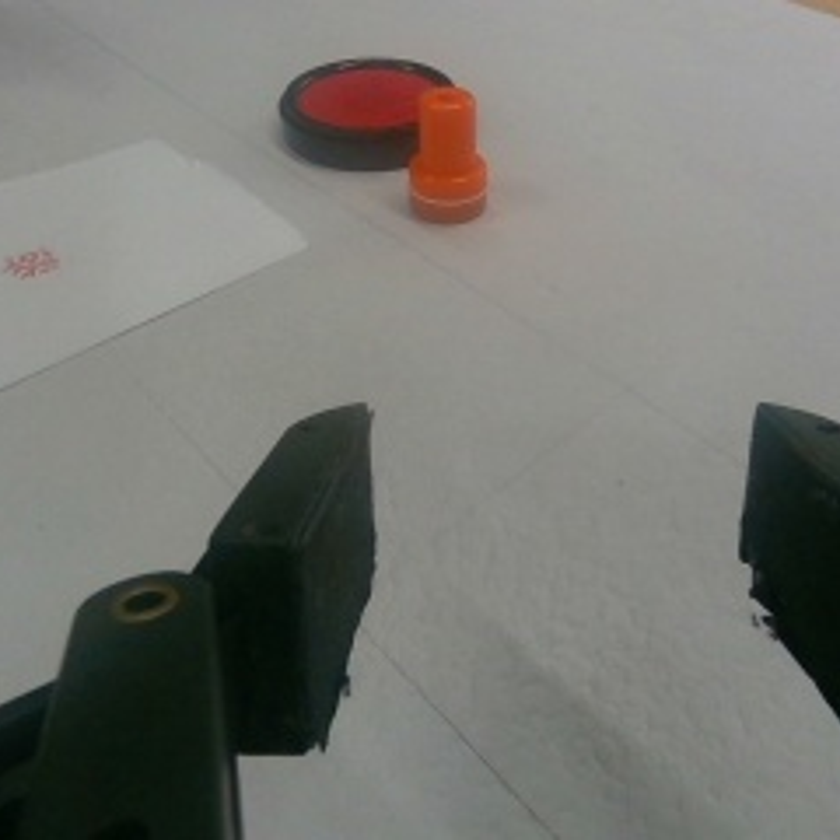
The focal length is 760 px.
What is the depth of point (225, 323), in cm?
21.5
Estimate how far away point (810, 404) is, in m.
0.198
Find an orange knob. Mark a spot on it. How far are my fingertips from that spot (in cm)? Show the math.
Where the fingertips would meet: pixel (552, 463), depth: about 11.2 cm
Orange knob: pixel (449, 169), depth: about 24.0 cm
Ahead = object depth - fingertip depth = 24.0 - 11.2 = 12.8 cm
Right of the fingertips: about -2.2 cm
Down from the fingertips: about -8.5 cm
Straight-line distance = sqrt(ahead^2 + right^2 + down^2) = sqrt(12.8^2 + (-2.2)^2 + (-8.5)^2) = 15.5 cm
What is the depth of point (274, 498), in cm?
7.7
